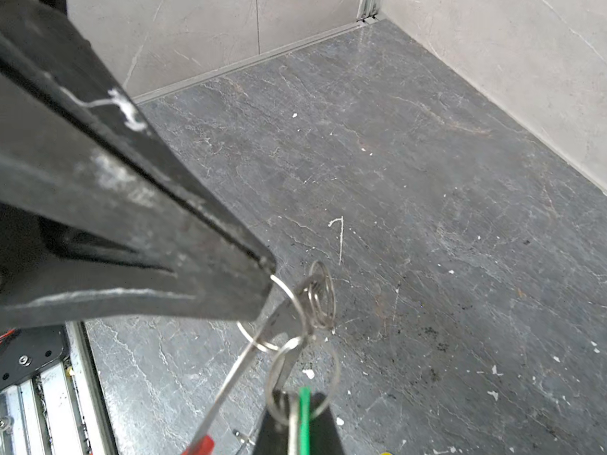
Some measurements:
What distance separates the green-headed key near x=303, y=435 from the camera?
roughly 7.6 cm
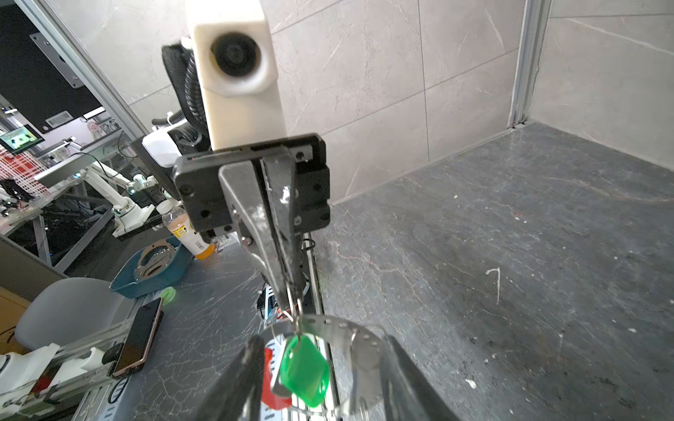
What distance separates the spot at pixel x=416, y=55 from the camera?
roughly 61.8 cm
